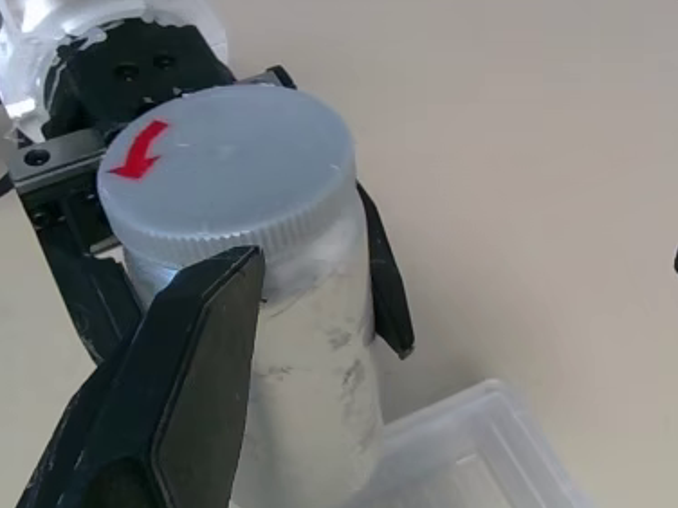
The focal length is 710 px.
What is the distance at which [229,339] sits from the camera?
0.359 ft

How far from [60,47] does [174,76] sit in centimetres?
3.6

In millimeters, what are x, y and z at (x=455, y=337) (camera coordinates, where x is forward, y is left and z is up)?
(362, -60, -43)

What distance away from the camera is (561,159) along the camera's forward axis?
1.481 feet

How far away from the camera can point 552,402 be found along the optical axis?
0.333m

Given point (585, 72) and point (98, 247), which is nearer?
point (98, 247)

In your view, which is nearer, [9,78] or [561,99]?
[9,78]

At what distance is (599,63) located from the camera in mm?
523

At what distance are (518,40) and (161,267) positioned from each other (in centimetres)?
46.7

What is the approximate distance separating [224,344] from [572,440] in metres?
0.255

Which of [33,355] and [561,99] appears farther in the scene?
[561,99]

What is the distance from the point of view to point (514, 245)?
40.3 cm

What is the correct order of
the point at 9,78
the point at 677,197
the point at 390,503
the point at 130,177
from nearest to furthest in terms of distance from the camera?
the point at 130,177, the point at 9,78, the point at 390,503, the point at 677,197

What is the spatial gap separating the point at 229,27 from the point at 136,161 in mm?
439

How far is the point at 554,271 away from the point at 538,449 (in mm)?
120

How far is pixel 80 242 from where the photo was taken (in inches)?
7.60

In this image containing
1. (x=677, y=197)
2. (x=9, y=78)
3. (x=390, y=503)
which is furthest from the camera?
(x=677, y=197)

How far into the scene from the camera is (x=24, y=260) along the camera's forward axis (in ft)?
1.339

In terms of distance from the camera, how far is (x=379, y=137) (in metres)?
0.472

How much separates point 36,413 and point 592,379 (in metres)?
0.263

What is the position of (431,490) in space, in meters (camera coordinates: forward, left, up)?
(0.313, -0.041, -0.104)

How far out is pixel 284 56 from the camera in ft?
1.771

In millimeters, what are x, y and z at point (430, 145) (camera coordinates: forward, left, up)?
(465, -60, 73)
